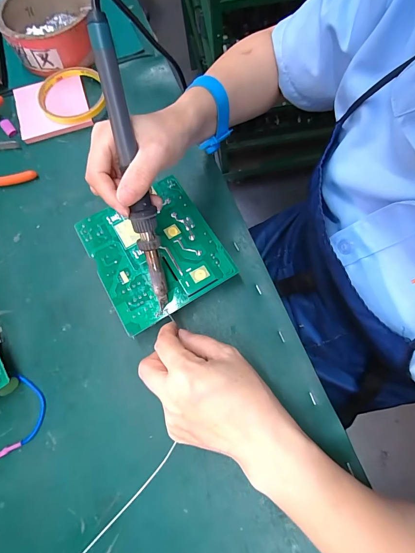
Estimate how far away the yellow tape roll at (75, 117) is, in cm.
39.3
